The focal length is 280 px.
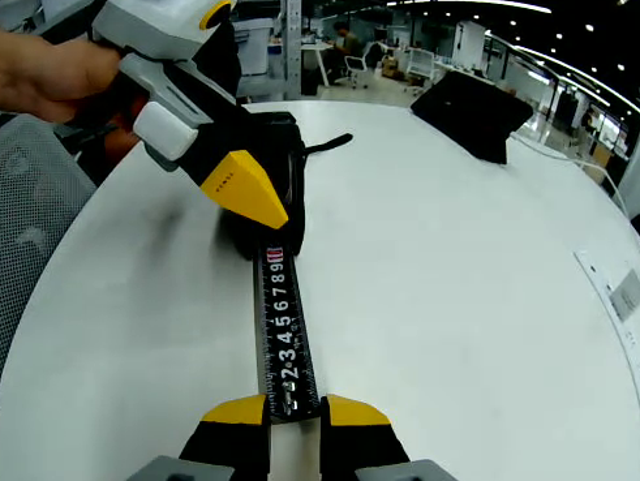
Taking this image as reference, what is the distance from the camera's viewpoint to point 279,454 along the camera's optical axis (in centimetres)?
10.2

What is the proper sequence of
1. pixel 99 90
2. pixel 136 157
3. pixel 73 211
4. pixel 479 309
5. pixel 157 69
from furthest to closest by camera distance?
1. pixel 136 157
2. pixel 73 211
3. pixel 479 309
4. pixel 157 69
5. pixel 99 90

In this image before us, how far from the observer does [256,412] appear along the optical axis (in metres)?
0.080

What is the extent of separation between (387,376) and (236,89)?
103.4 centimetres

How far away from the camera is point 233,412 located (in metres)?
0.078

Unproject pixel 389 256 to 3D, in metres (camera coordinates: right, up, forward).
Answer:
(0.053, -0.011, 0.205)

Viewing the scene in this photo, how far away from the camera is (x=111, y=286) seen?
0.162m

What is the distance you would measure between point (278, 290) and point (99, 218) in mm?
224

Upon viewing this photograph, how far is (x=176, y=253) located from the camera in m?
0.192

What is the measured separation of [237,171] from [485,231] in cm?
23.5

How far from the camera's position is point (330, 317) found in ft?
0.536

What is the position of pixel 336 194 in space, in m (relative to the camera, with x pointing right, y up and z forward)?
(0.016, 0.043, 0.261)

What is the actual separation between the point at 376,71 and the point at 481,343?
17.818 feet

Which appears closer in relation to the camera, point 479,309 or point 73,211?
point 479,309

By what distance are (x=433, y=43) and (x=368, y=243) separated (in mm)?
6027

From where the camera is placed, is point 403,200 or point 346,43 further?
point 346,43

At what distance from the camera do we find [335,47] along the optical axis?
356.1 centimetres

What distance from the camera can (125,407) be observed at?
0.341 feet

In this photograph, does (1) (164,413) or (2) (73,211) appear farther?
(2) (73,211)

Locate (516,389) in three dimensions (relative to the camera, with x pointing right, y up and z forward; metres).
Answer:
(0.133, -0.093, 0.128)

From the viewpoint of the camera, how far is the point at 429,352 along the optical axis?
149 millimetres

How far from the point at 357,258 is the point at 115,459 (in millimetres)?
208

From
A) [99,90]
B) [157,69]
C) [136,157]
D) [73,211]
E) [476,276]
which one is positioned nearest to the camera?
[99,90]
